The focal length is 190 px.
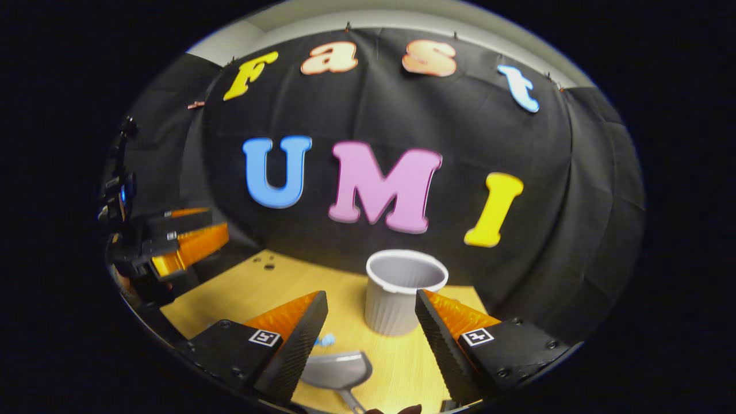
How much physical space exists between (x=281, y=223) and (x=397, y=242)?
19.06 inches

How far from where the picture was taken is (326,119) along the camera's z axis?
1.797 ft

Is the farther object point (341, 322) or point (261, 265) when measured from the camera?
point (261, 265)

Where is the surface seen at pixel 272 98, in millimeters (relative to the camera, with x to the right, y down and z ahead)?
(-388, -516, 525)

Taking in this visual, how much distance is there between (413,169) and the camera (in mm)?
552

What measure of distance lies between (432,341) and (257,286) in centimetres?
72.9

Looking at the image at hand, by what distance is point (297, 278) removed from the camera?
2.279 ft

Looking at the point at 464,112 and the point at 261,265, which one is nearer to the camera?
the point at 464,112

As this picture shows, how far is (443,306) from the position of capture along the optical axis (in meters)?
0.108

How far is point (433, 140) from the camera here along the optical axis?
0.512 m

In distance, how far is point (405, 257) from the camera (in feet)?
1.694

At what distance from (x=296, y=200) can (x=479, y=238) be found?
71.3cm

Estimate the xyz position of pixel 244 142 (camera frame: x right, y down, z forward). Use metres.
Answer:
(-0.540, -0.337, 0.608)

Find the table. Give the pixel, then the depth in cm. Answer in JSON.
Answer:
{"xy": [253, 287], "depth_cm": 55.6}

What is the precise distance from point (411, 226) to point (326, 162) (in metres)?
0.387

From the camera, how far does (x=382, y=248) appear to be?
2.229 feet

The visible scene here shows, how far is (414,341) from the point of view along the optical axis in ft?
1.336
